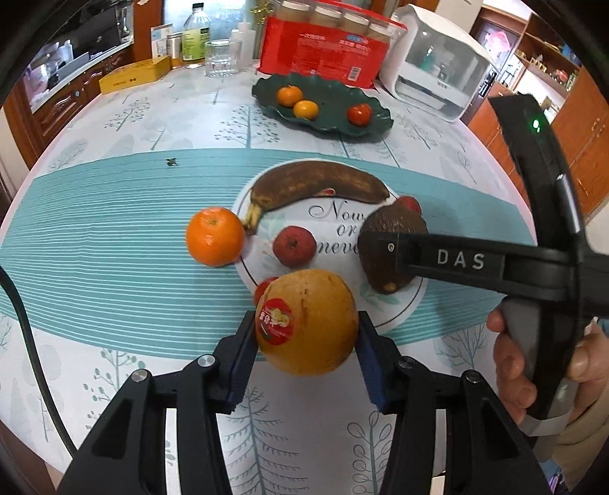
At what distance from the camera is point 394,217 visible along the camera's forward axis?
0.164 meters

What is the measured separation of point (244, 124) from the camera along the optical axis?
0.280m

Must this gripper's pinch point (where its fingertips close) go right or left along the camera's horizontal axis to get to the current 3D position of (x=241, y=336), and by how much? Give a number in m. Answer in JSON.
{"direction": "left", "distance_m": 0.026}

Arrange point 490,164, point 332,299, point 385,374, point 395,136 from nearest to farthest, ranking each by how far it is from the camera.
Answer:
point 385,374, point 332,299, point 395,136, point 490,164

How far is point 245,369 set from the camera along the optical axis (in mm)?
83

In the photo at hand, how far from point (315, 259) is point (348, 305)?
0.100m

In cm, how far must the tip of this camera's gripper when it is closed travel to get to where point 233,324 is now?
5.9

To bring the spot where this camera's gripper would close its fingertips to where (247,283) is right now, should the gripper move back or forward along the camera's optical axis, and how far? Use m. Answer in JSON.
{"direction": "forward", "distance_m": 0.045}

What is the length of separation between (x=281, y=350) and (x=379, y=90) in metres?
0.659

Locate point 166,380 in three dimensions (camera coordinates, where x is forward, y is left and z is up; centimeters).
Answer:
(6.7, 5.0, -4.5)

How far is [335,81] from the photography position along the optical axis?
0.382 metres

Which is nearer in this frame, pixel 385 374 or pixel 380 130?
pixel 385 374

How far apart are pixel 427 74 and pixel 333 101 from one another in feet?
0.990

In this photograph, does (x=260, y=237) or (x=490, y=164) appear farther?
(x=490, y=164)

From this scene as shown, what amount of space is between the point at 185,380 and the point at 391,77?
0.684 meters

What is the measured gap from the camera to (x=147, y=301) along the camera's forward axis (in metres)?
0.151

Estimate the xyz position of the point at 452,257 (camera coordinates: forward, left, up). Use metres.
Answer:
(0.081, -0.061, 0.000)

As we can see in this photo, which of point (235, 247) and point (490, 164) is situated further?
point (490, 164)

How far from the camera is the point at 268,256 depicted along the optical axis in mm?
191

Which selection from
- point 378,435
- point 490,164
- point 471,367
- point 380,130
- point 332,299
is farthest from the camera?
point 490,164

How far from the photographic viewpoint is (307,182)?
0.203 metres

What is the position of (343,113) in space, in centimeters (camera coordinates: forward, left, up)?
(33.6, -6.7, 24.2)

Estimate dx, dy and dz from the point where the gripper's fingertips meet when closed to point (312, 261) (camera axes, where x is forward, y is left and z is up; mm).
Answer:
(66, -8, 32)

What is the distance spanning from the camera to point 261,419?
13.0cm

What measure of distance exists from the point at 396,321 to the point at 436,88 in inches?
23.55

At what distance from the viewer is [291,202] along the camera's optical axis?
0.221 meters

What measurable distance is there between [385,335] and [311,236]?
10.0 centimetres
